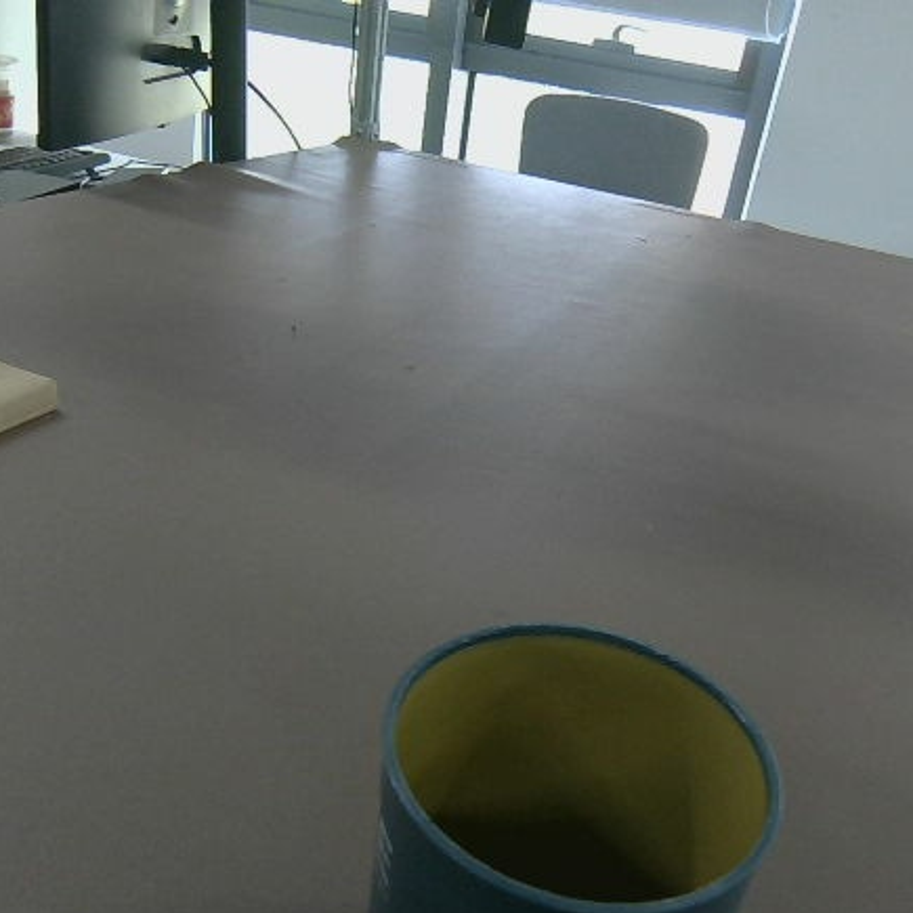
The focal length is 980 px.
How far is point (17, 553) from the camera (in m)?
0.395
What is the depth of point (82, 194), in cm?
92.1
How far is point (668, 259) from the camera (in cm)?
103.9
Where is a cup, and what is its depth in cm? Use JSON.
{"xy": [584, 796], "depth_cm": 24.8}
